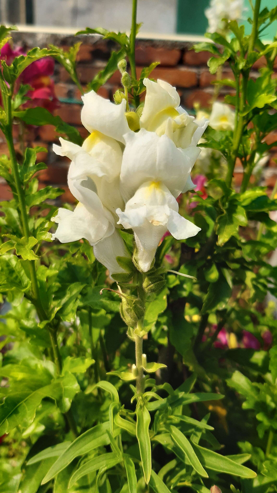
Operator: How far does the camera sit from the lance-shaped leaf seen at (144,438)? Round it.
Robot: The camera is 19 centimeters from the lance-shaped leaf seen at (144,438).
